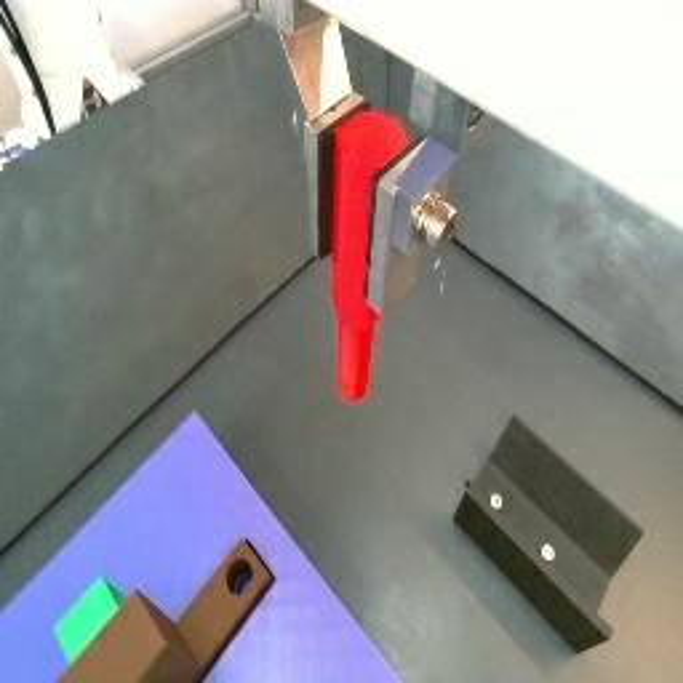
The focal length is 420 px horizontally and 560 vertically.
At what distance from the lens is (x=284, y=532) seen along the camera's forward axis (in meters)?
0.318

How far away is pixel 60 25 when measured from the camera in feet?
1.453

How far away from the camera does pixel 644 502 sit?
38.2 centimetres

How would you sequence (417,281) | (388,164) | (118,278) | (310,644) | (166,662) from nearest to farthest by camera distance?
(388,164), (166,662), (310,644), (118,278), (417,281)

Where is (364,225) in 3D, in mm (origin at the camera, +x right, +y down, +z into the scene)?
(10, -29, 135)

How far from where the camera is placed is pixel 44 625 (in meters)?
0.288

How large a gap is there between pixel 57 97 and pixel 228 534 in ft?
1.383

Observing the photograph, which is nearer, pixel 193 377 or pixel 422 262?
pixel 193 377

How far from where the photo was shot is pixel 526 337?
472 millimetres

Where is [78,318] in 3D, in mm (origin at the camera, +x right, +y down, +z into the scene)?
(-238, -18, 387)

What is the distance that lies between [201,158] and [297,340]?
0.179 meters

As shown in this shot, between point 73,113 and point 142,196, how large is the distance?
6.18 inches

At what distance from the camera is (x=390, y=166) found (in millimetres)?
122

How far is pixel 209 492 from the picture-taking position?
1.092 feet

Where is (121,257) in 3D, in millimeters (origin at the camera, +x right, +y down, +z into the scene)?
(-207, -64, 406)

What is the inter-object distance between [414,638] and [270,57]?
0.474 metres

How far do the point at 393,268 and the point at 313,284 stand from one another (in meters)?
0.378

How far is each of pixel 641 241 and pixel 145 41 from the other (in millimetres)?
856

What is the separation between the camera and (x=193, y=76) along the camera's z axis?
1.438ft

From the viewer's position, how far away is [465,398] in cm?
43.5

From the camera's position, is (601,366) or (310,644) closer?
(310,644)

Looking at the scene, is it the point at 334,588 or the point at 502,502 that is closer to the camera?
the point at 334,588

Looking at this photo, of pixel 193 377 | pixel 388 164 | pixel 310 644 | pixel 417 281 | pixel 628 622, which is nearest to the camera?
pixel 388 164
